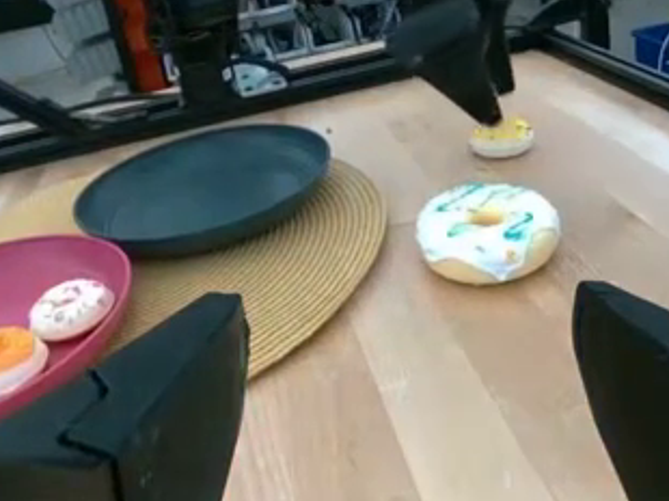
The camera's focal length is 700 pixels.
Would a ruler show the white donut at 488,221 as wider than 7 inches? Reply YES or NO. NO
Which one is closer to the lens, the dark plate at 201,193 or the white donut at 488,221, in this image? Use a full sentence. When the dark plate at 201,193 and the white donut at 488,221 are compared by distance to the camera, the closer is the white donut.
